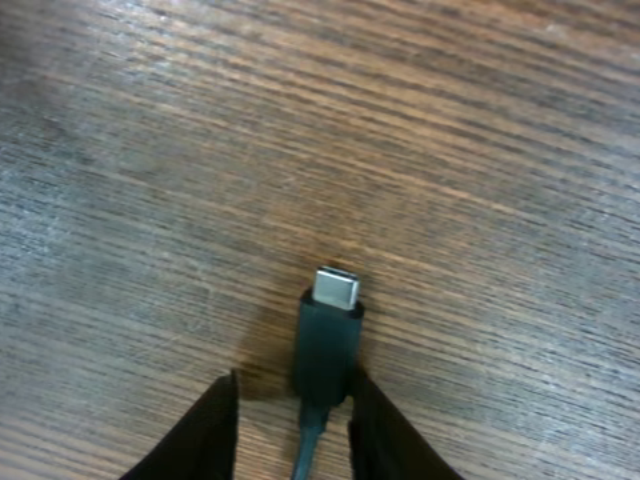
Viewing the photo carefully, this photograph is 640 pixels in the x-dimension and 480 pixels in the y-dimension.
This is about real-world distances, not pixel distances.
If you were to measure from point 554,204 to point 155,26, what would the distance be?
0.236ft

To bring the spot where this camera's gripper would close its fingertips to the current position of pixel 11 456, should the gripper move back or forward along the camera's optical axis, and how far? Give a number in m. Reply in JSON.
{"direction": "forward", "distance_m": 0.025}

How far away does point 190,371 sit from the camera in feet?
0.32

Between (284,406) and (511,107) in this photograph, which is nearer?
(511,107)

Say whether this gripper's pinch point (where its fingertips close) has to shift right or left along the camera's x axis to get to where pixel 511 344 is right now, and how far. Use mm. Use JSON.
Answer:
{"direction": "right", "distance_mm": 44}

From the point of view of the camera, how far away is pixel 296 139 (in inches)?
2.89

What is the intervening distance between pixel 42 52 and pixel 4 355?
2.94 inches

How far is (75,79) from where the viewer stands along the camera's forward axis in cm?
7.2

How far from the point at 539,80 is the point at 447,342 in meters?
0.05

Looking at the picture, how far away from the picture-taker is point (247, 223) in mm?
81

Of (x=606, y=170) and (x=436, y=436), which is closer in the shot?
(x=606, y=170)

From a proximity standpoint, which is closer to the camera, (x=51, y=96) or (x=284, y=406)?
(x=51, y=96)

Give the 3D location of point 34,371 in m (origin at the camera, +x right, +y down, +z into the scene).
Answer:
(-0.071, 0.033, 0.103)

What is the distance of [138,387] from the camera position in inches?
4.03

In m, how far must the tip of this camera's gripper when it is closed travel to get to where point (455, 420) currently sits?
0.04

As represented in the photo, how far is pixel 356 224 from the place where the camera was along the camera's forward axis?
0.08 metres

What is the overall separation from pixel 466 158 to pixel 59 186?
2.95 inches

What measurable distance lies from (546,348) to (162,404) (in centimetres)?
8.7

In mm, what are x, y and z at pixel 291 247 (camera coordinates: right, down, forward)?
(-6, 1, 82)

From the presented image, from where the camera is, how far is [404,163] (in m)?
0.07

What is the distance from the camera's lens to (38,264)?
89 millimetres

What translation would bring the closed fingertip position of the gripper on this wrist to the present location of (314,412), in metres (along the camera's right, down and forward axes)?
(0.004, 0.004, 0.003)

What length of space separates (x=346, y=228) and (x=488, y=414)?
54 millimetres

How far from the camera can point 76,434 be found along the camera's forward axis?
0.11 m

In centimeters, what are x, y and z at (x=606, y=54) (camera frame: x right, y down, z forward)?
(4.2, -2.7, 6.5)
